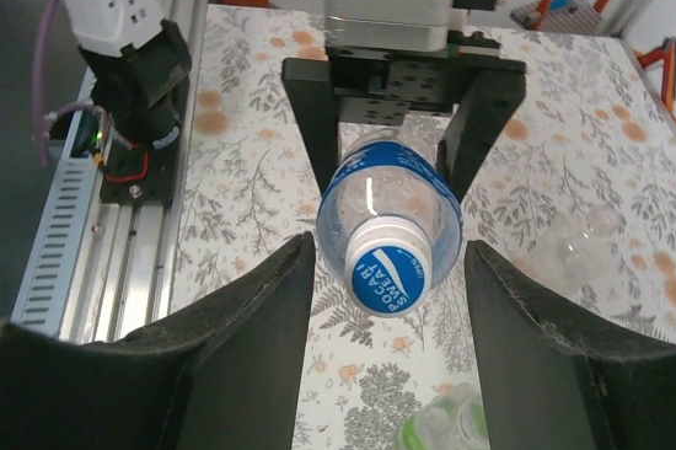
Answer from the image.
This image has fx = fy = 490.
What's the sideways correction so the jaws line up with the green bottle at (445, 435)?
right: 1.4 in
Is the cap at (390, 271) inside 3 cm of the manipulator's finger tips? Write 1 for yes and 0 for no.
1
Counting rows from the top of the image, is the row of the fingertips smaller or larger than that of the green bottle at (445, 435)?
smaller
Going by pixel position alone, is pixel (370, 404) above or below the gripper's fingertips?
below
